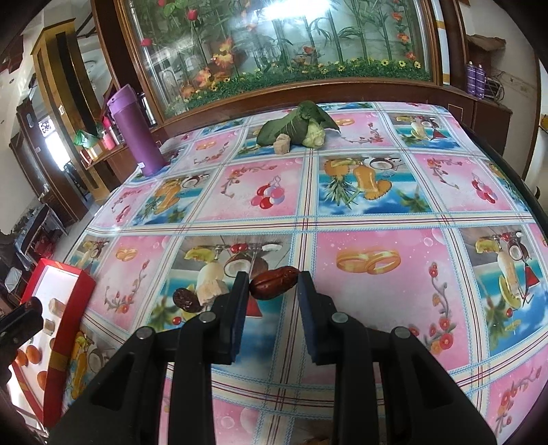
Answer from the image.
1. Where along the depth axis is the surface at (288, 63), counting from the camera? In cm, please. Roughly is fine. Leave out the unit.
93
2. Would the surface at (382, 112) be more than 20 cm from the camera in this shot? Answer yes or no.
Yes
3. What's the camera depth reading for the surface at (411, 87)? In cm, please. Roughly is fine. Leave out the unit.
78
4. what is distance of the surface at (372, 153) to the camera
In cm, please. Roughly is fine. Leave out the unit.
26
5. Quick one: depth of the surface at (211, 137)? In cm, please. Roughly is fine. Leave out the unit.
45
